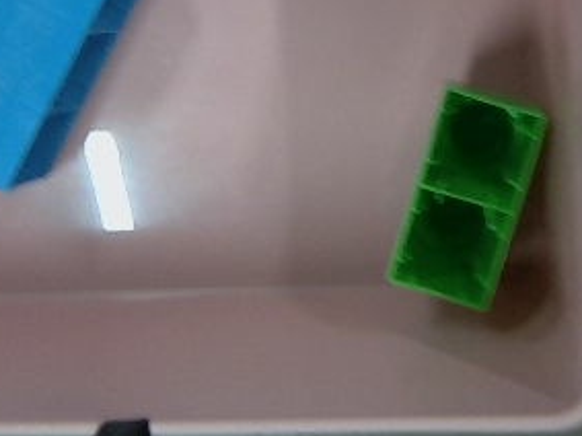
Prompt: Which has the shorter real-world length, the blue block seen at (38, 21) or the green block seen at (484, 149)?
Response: the green block

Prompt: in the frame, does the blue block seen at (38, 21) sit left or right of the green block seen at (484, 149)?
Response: left

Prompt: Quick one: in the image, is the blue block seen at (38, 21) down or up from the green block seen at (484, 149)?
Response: up

